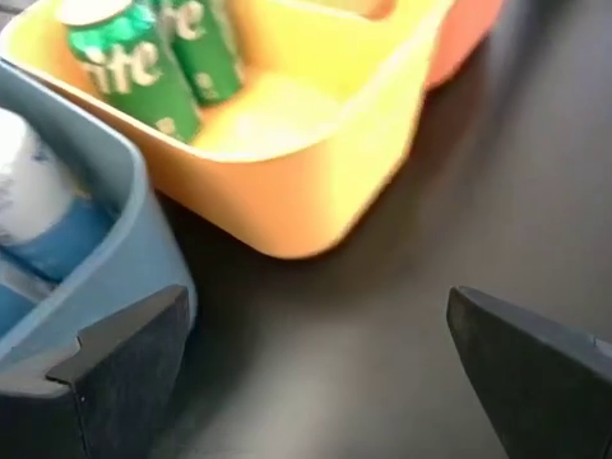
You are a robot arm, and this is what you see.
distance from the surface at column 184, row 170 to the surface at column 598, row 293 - 10 inches
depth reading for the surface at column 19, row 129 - 9 inches
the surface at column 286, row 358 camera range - 10 inches
